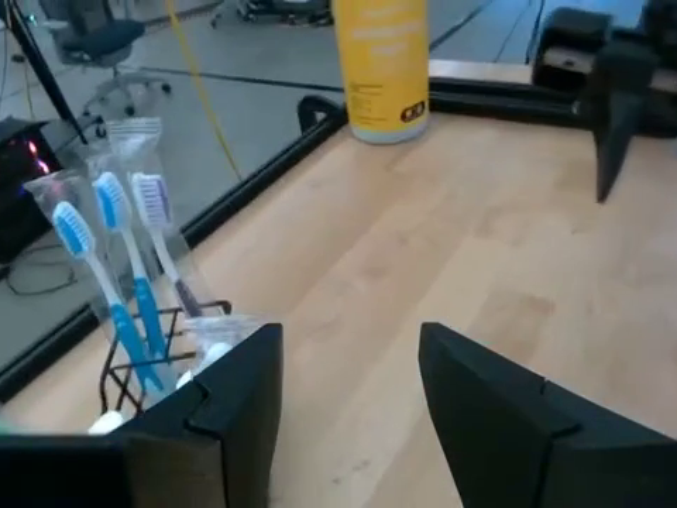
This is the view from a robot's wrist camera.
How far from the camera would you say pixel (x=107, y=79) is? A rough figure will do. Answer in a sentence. Measured from the camera, pixel (x=107, y=79) is 3.4 meters away.
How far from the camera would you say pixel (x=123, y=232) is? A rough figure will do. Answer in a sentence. Measured from the camera, pixel (x=123, y=232) is 0.2 meters away.
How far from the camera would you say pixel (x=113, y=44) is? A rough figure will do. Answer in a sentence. Measured from the camera, pixel (x=113, y=44) is 3.0 meters away.
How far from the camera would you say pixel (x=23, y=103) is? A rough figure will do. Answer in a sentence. Measured from the camera, pixel (x=23, y=103) is 2.8 meters away.
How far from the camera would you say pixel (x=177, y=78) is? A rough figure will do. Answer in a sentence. Measured from the camera, pixel (x=177, y=78) is 3.7 meters away.
